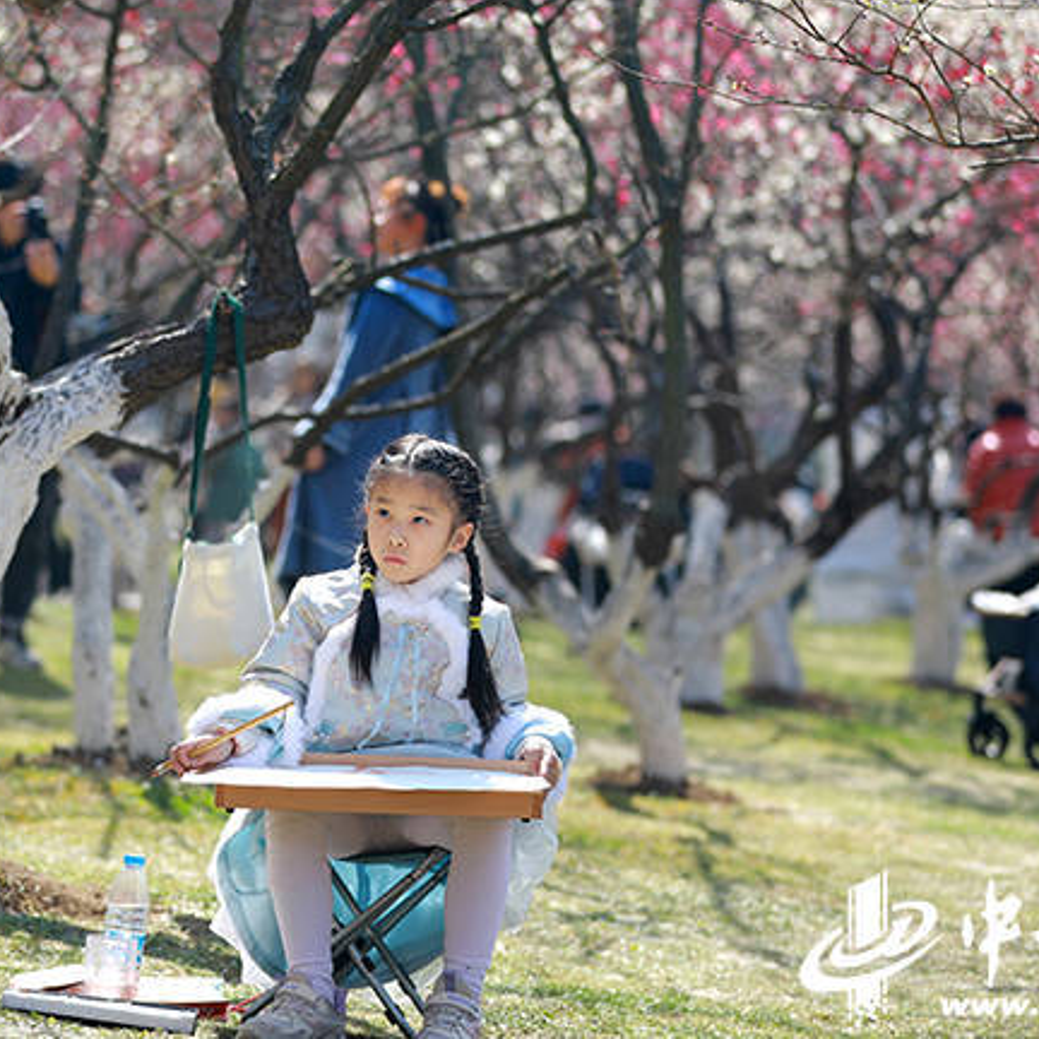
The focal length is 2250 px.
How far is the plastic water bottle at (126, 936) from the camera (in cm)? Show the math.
Edges: (133, 854), (118, 998)
Real size ≈ 29.2 cm
Size in the image = √((133 − 118)² + (998 − 854)²) = 145 px
Depth = focal length × real size ÷ size in the image = 2250 × 29.2 ÷ 145 = 453.1 cm
